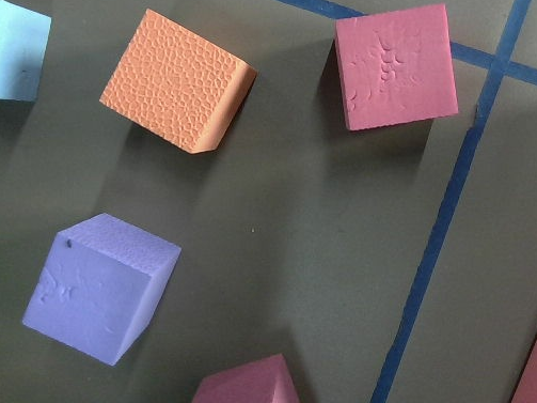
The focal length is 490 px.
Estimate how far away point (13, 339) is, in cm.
34.9
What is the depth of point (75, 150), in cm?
34.0
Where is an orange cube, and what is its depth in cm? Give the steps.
Pixel: (175, 93)
Edge pixels: (122, 54), (233, 116)
Span in pixels = √((233 - 122)² + (116 - 54)²) = 127 px
Physical span ≈ 7.6 cm
Depth = focal length · physical span / span in pixels = 490 · 7.6 / 127 = 29.3 cm
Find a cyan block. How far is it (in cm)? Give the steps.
Pixel: (0, 46)
Edge pixels: (2, 100), (7, 2)
Span in pixels = √((7 - 2)² + (100 - 2)²) = 98 px
Physical span ≈ 6.0 cm
Depth = focal length · physical span / span in pixels = 490 · 6.0 / 98 = 30.0 cm
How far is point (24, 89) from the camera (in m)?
0.326
